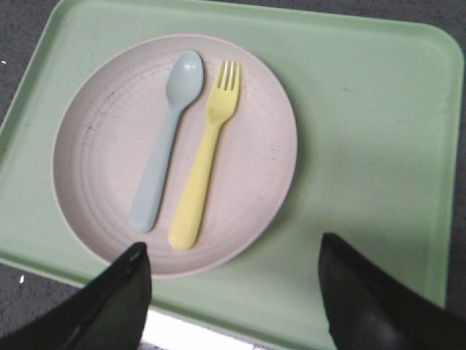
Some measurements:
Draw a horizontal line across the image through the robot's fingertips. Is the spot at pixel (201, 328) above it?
No.
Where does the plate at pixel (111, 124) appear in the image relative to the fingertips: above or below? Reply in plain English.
In the image, the plate at pixel (111, 124) is above the fingertips.
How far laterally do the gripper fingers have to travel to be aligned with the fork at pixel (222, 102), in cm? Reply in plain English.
Lining my fingers up with the fork at pixel (222, 102) takes a sideways move of 1.2cm to the left.
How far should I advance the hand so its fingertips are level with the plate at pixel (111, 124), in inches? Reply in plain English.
Measured along the approach axis, the fingertips are short of the plate at pixel (111, 124) by 8.7in.
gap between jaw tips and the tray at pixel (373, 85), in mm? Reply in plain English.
The straight-line distance between the gripper tips and the tray at pixel (373, 85) is 235mm.
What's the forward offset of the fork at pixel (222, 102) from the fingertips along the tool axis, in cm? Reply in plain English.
The forward distance from the fingertips along the gripper's pointing direction to the fork at pixel (222, 102) is 21.2cm.
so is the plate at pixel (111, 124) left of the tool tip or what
yes
